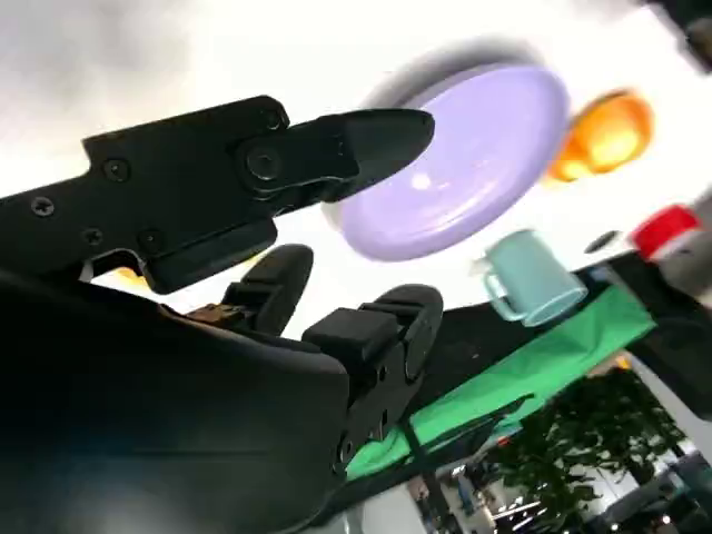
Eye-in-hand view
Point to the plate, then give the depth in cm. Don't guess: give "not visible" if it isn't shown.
(466, 167), 36.5 cm
